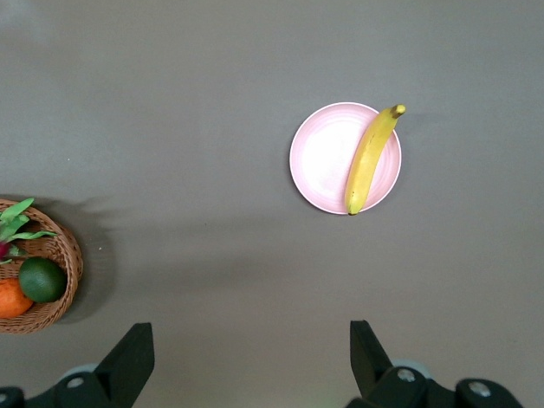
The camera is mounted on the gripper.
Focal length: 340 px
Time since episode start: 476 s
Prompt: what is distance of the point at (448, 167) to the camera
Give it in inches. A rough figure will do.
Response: 24

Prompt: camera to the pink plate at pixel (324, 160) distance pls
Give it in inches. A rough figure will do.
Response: 24

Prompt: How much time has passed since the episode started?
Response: 476 s

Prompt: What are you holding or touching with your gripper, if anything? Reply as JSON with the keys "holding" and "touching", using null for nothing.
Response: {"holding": null, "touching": null}

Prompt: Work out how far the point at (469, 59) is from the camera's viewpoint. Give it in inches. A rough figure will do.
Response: 23

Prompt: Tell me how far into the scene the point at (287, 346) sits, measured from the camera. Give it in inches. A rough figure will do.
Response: 26

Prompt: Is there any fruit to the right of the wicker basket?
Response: Yes, there is.

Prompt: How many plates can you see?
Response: One plate

